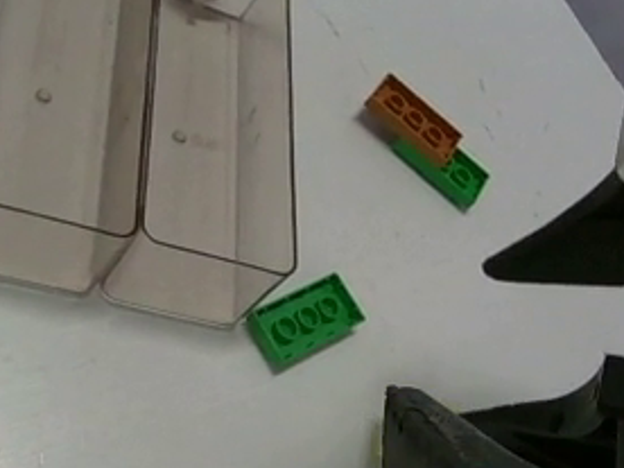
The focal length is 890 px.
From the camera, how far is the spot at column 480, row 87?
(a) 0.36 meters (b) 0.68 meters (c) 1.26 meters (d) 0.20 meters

(b) 0.68 meters

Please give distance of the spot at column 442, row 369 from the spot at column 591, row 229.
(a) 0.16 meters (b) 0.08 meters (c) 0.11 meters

(a) 0.16 meters

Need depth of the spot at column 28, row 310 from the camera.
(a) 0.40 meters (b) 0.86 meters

(a) 0.40 meters

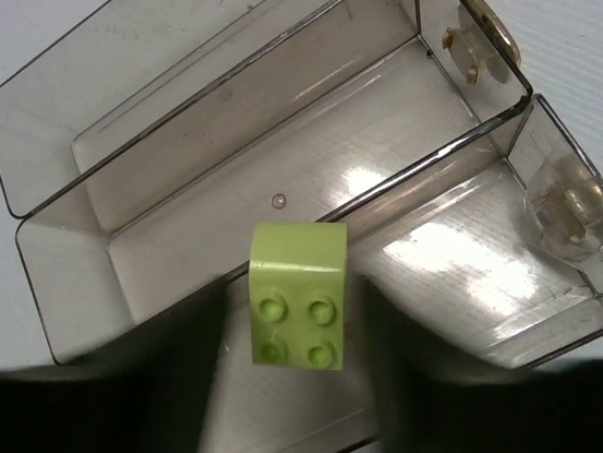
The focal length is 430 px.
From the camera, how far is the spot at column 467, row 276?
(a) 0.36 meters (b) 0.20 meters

(b) 0.20 meters

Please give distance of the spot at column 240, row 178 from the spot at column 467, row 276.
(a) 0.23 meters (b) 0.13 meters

(b) 0.13 meters

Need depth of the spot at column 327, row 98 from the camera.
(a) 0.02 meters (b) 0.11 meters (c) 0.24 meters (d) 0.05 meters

(c) 0.24 meters

